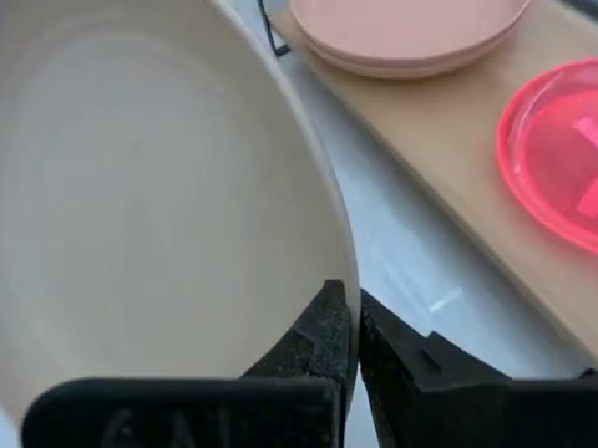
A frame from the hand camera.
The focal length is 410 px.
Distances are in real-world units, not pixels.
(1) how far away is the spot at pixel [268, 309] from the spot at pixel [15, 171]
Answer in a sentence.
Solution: Going straight from the spot at pixel [15, 171] to the spot at pixel [268, 309] covers 12.6 cm.
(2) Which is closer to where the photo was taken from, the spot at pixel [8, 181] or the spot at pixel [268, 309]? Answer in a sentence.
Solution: Between the spot at pixel [8, 181] and the spot at pixel [268, 309], the one more in the foreground is the spot at pixel [268, 309].
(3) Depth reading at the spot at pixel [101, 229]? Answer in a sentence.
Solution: From the lens, the spot at pixel [101, 229] is about 16.3 cm away.
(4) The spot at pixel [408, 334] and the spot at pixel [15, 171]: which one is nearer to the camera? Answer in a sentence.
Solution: Between the spot at pixel [15, 171] and the spot at pixel [408, 334], the nearer to the camera turns out to be the spot at pixel [408, 334].
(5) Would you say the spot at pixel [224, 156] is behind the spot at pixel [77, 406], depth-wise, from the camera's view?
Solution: Yes.
